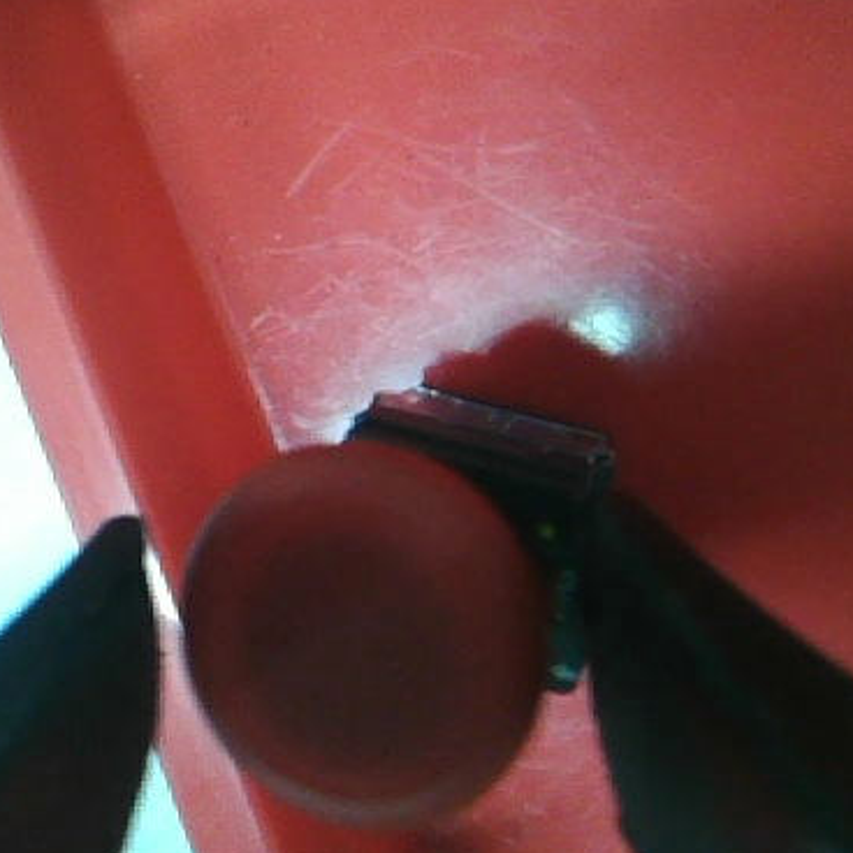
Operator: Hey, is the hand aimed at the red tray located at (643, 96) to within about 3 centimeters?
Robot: No
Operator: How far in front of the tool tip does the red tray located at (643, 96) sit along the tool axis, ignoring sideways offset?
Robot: About 7.7 centimeters
